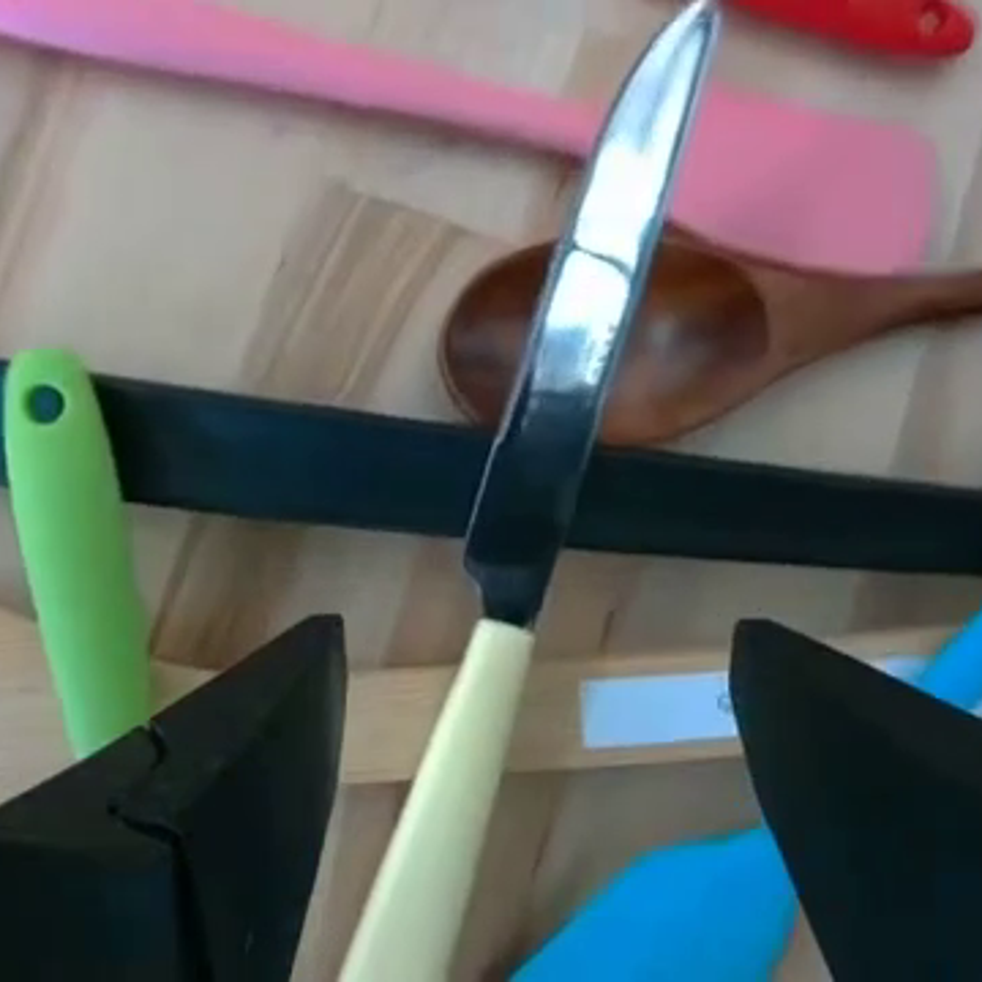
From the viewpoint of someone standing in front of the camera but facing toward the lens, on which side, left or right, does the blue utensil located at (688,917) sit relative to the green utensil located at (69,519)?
left

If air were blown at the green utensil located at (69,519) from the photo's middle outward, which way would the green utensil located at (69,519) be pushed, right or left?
left

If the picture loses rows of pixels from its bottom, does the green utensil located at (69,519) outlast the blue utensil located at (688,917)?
yes

